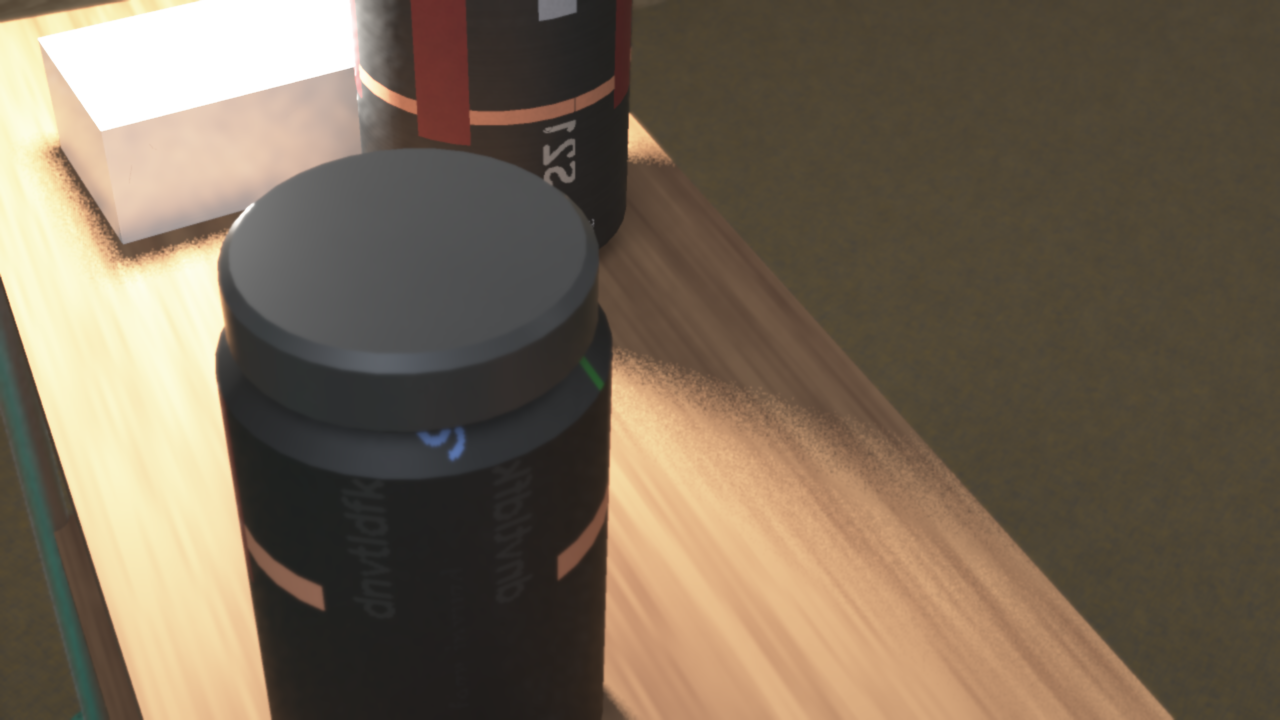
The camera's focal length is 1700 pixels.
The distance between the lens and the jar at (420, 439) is 9.9 in.
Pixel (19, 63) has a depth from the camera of 20.8 in.
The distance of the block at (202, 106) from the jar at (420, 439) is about 8.8 in.
